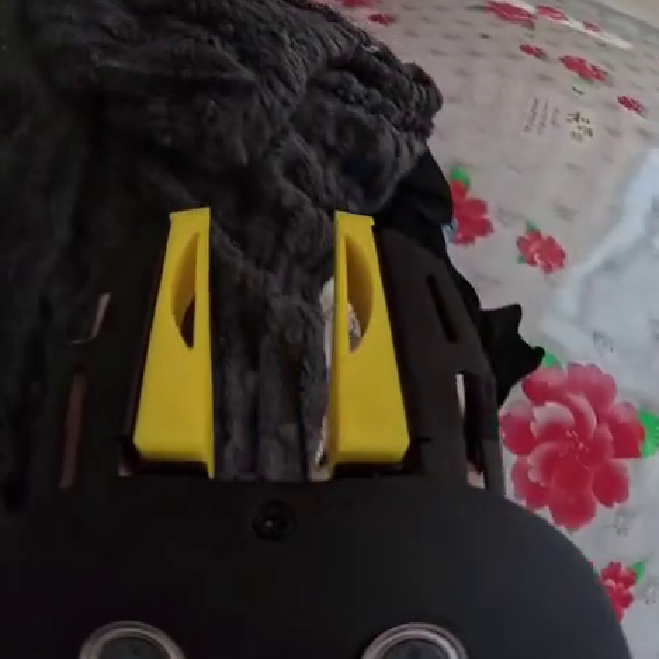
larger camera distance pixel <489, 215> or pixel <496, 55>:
pixel <496, 55>
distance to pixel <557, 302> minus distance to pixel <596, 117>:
-21.5cm
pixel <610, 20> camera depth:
102.9cm
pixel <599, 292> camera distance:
53.5cm
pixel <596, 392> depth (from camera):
46.7cm
